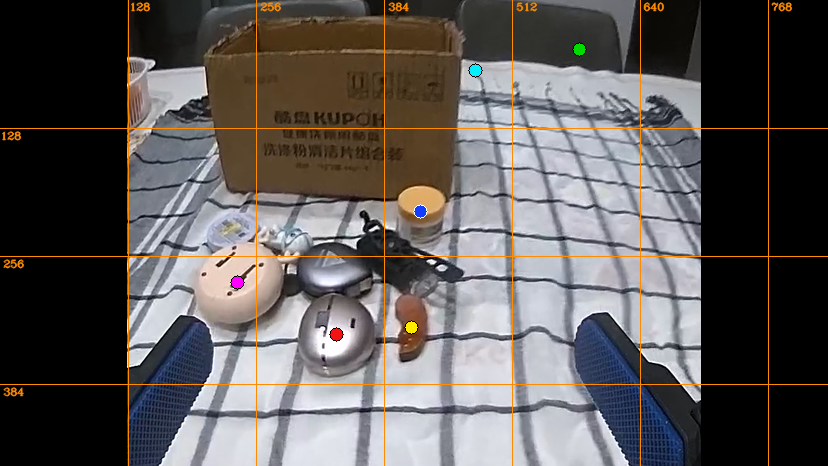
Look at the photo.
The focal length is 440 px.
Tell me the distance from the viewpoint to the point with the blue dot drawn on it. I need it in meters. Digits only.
0.366
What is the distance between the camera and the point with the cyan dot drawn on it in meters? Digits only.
0.742
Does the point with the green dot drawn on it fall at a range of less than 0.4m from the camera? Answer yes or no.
no
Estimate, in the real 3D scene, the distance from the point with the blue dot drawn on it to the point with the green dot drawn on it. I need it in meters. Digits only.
0.667
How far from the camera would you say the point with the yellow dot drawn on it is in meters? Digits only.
0.307
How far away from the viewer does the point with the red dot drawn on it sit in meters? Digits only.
0.280
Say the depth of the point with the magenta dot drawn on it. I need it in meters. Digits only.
0.300
